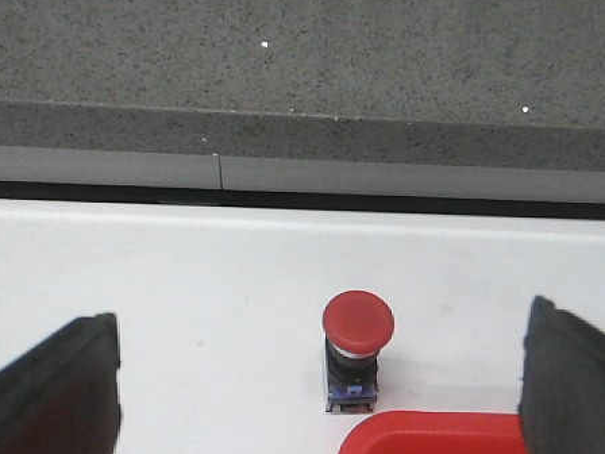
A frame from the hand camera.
sensor-to-spot at pixel [47, 6] distance - 50.9 cm.
farther of the spot at pixel [434, 35] and the spot at pixel [328, 327] - The spot at pixel [434, 35].
measured distance the spot at pixel [328, 327] to the spot at pixel [434, 35] - 26.3 cm.
the spot at pixel [436, 373] camera range - 42.1 cm.
